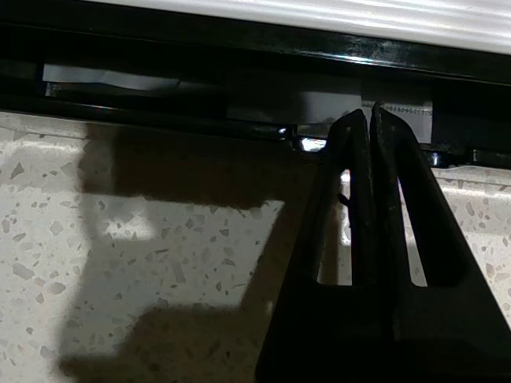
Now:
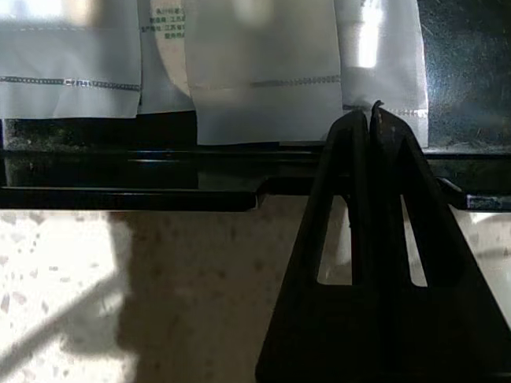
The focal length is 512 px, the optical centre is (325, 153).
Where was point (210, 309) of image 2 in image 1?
out of view
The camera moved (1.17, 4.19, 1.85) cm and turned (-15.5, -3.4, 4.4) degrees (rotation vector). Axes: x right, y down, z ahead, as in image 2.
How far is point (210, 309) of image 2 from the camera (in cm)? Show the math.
In image 1: out of view, so can't triangulate
Depth by eye ≈ 16.8 cm
